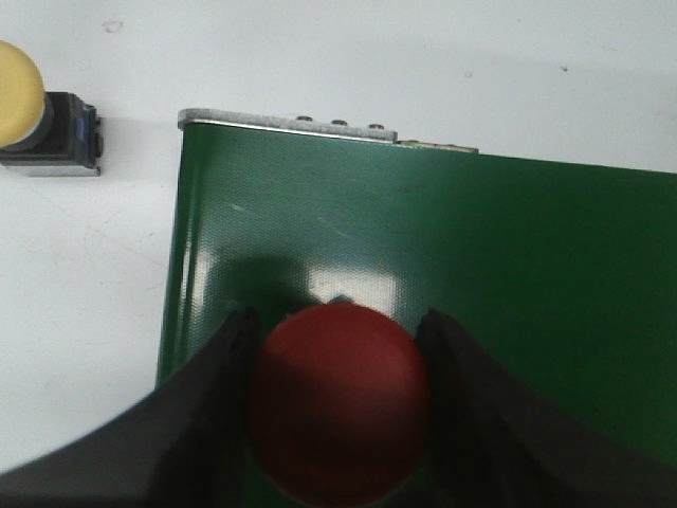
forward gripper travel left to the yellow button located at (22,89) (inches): 3.5
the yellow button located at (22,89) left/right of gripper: left
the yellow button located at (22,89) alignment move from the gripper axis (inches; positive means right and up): [-4.2, 2.1]
